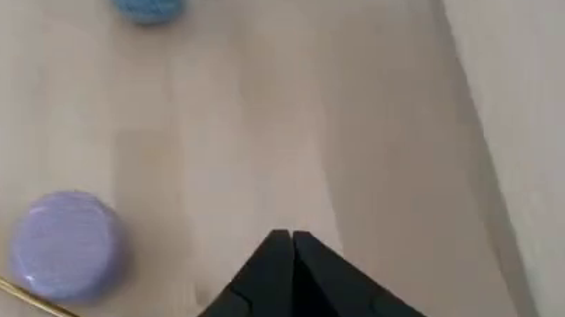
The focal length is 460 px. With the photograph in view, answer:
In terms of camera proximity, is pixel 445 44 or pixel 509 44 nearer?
pixel 509 44

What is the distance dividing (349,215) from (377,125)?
0.068 meters

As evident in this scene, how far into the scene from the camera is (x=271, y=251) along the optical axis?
0.297 ft

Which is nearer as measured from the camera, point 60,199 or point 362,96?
point 60,199

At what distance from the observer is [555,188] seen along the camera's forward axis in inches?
5.80

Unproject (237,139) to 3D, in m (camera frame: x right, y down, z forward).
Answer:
(-0.031, -0.013, 0.313)

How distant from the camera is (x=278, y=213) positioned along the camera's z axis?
292 millimetres

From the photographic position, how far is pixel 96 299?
0.266m

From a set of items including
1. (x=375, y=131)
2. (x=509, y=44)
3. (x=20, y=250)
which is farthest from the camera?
(x=375, y=131)

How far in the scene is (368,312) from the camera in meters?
0.067

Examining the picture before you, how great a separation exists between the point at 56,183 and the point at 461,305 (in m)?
0.267

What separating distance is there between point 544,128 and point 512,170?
0.75 inches

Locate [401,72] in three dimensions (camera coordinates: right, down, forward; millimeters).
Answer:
(86, -62, 338)

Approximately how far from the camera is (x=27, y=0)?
0.359 meters

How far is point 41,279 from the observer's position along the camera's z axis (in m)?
0.232

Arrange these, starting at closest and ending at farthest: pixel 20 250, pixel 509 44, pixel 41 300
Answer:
pixel 509 44 < pixel 20 250 < pixel 41 300

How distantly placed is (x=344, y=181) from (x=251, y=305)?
0.782ft

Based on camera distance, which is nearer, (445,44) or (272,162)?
(272,162)

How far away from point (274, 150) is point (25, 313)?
0.607 feet

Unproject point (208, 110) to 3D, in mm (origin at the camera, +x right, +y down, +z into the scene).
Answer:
(-53, -34, 321)

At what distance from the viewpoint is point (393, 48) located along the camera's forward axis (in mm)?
347

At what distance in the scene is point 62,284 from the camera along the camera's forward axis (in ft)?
0.761

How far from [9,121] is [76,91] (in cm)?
5.2
